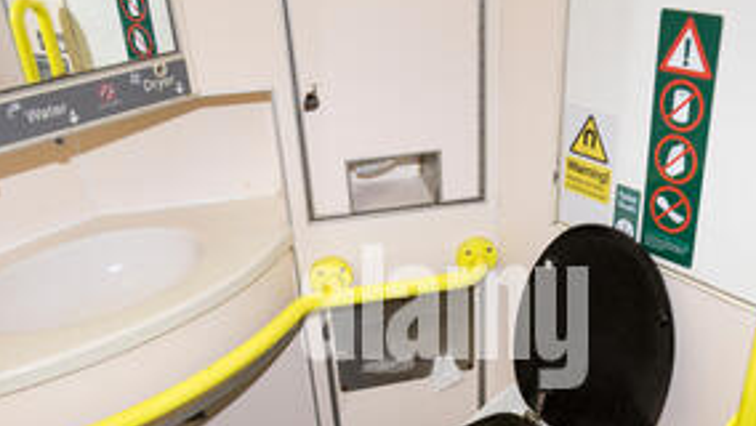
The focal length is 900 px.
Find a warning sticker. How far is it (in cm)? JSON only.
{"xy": [680, 131], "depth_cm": 121.3}
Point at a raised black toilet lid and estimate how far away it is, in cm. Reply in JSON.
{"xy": [610, 342], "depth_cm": 138.6}
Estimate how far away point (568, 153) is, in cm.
140.5
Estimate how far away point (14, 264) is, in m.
1.447
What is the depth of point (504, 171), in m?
1.548
